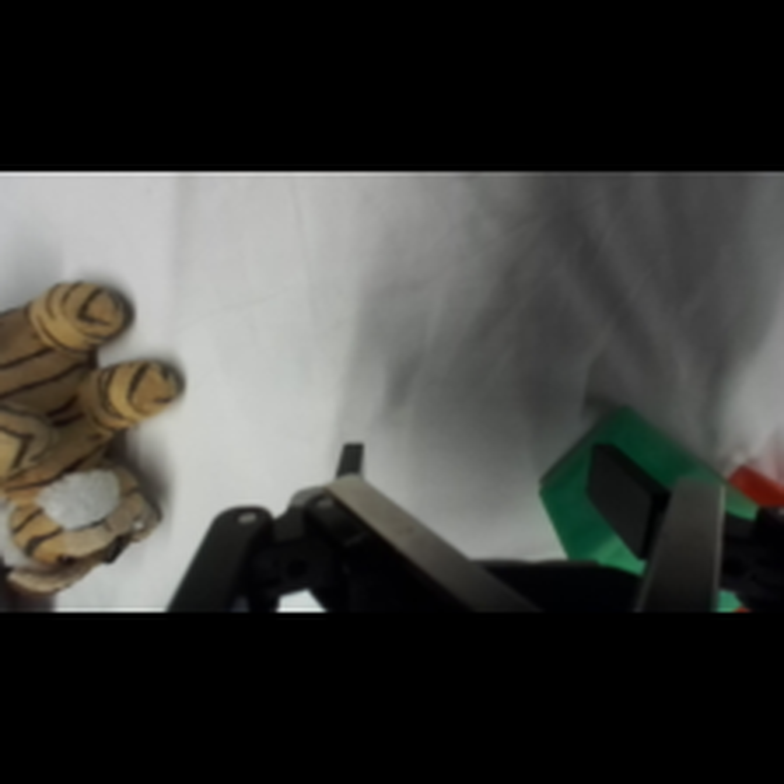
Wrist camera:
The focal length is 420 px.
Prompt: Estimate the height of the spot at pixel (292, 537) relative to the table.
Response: Its height is 108 mm.

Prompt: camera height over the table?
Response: It's 196 mm up.

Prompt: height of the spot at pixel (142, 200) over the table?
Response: Its height is 0 mm.

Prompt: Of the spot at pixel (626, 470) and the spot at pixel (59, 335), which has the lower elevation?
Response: It's the spot at pixel (59, 335).

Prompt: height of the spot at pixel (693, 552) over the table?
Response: Its height is 120 mm.

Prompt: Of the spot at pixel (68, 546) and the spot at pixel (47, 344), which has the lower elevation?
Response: The spot at pixel (47, 344) is lower.

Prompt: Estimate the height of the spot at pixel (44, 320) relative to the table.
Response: It's 19 mm up.

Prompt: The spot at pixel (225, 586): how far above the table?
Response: Its height is 133 mm.

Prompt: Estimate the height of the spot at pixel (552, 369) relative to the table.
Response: Its height is 0 mm.

